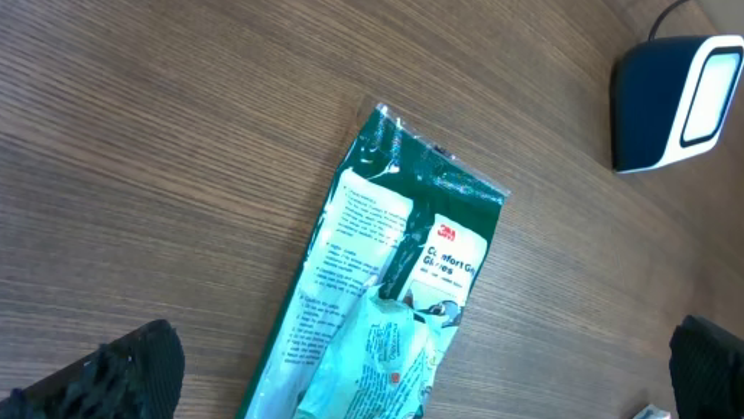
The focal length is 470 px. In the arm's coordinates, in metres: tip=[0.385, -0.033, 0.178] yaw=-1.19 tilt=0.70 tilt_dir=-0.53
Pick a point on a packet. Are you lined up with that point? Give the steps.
Packet: at (412, 208)
Going straight down, the gripper lands at: (229, 227)
Error right in the image ~ 0.111 m
Error up in the image ~ 0.005 m
Image right, in the arm's axes = (cos(yaw), sin(yaw)) = (cos(-1.19), sin(-1.19)) = (0.372, -0.928)
Image up, in the arm's axes = (-sin(yaw), cos(yaw)) = (0.928, 0.372)
Move = error right * image right + error up * image up = 0.111 * (0.372, -0.928) + 0.005 * (0.928, 0.372) = (0.046, -0.101) m
New position = tip + move = (0.385, -0.033) + (0.046, -0.101) = (0.431, -0.134) m
Length of the move = sqrt(0.046**2 + (-0.101)**2) = 0.111 m
Lined up (within 0.02 m)? 0.111 >= 0.02, so no
